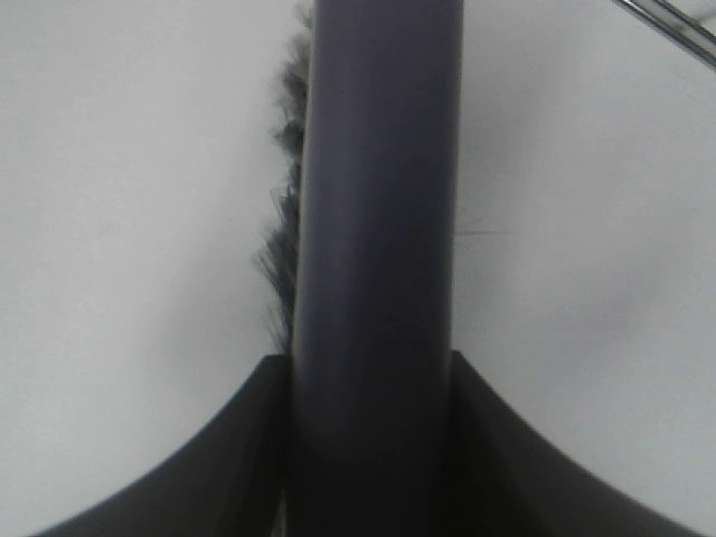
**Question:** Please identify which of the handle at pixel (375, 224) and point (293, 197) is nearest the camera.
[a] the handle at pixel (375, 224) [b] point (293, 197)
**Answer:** [a]

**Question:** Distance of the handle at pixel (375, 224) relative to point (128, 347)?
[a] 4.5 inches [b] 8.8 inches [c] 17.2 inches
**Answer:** [a]

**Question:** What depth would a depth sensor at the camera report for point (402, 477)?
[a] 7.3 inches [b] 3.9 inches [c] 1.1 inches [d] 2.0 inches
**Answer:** [b]

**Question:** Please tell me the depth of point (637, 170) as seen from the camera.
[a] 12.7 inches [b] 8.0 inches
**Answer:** [b]

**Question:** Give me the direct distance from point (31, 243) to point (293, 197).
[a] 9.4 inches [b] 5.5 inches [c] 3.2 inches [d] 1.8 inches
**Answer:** [c]

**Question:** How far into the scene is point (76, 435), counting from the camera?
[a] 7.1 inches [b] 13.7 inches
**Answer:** [a]

